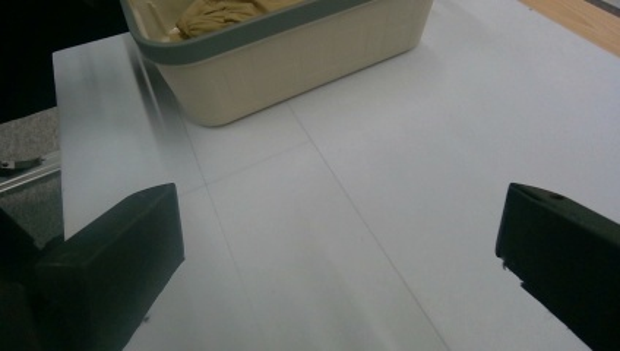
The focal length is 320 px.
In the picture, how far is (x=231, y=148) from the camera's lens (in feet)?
0.863

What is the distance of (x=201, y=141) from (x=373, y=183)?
148 mm

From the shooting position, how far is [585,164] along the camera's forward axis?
237mm

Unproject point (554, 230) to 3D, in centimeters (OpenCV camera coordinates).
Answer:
(5.6, 1.2, 7.2)

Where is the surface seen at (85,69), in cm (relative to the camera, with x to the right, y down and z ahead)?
(-23.2, -11.1, 32.7)

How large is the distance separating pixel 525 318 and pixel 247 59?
0.243 meters

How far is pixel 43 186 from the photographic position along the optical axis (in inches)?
42.27

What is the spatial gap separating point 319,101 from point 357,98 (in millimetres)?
34

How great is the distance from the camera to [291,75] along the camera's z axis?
26.5 centimetres

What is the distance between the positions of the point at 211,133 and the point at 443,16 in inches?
11.08

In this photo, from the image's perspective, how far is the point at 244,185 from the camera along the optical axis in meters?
0.243

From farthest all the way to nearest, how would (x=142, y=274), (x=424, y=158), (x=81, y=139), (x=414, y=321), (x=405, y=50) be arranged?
(x=405, y=50) > (x=81, y=139) > (x=424, y=158) > (x=414, y=321) > (x=142, y=274)

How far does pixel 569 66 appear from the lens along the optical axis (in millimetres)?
296

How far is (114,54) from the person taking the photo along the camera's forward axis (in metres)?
0.339

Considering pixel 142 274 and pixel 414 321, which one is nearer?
pixel 142 274

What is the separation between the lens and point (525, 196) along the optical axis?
79 millimetres

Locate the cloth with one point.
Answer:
(212, 12)

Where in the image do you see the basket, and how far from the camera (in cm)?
(307,50), 25.4 cm

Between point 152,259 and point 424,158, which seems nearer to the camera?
point 152,259
